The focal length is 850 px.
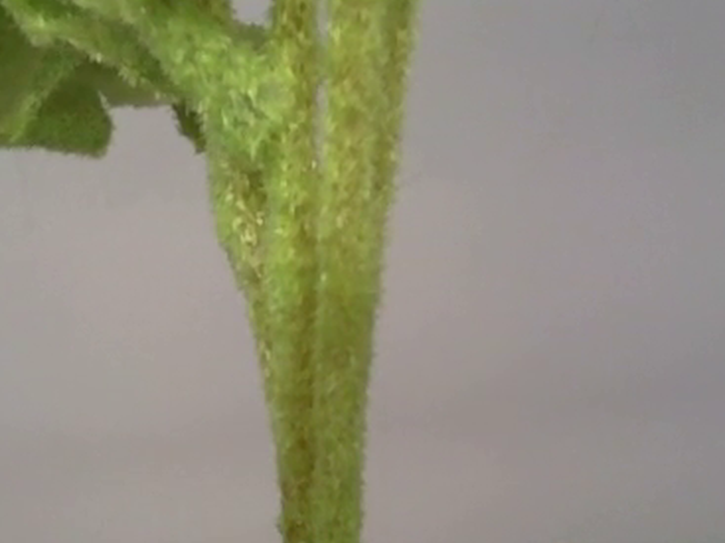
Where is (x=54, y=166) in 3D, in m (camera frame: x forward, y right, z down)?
(0.509, -0.187, -0.063)

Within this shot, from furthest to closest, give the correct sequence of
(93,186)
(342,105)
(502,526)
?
(502,526)
(93,186)
(342,105)

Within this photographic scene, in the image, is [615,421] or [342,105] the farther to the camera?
[615,421]

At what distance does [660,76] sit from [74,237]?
0.37m

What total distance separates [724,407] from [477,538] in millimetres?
180

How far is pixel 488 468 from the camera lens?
1.792ft

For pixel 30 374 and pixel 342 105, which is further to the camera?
pixel 30 374

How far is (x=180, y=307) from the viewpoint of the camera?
520mm

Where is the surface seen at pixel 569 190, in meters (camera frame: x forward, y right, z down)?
(0.536, 0.127, -0.049)

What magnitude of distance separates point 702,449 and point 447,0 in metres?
0.33

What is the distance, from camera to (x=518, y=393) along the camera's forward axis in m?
0.54

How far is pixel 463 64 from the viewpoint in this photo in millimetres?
526

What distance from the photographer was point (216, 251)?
52.1 cm

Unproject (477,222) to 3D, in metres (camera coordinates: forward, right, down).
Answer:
(0.533, 0.070, -0.029)

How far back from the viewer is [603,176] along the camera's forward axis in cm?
53.7

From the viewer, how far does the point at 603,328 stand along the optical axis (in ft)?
1.78

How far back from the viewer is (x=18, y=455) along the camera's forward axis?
517mm

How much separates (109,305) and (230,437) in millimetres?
112

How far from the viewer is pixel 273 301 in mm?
70

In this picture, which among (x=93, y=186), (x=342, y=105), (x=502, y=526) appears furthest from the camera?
(x=502, y=526)

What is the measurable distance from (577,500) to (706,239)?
0.606ft

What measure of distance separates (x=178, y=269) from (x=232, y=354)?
0.203 feet

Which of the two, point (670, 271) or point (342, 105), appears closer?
point (342, 105)
